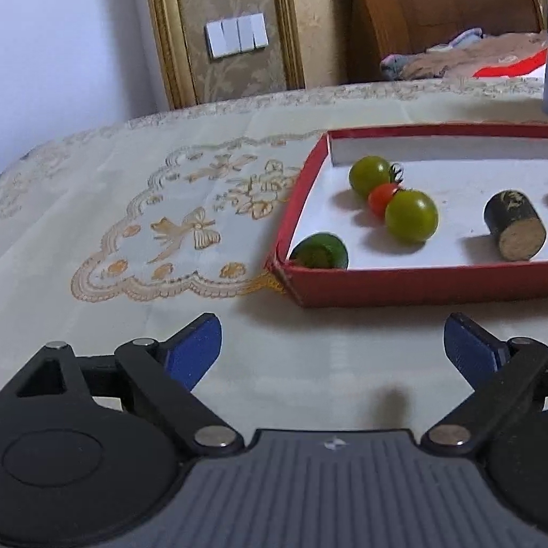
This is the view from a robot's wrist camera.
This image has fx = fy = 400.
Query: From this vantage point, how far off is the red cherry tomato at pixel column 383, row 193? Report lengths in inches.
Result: about 11.0 inches
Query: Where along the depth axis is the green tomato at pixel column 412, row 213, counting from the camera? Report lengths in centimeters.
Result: about 25.0 centimeters
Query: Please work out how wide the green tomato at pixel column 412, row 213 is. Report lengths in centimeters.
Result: about 3.5 centimeters
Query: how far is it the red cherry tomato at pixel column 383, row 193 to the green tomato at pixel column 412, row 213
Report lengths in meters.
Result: about 0.036 meters
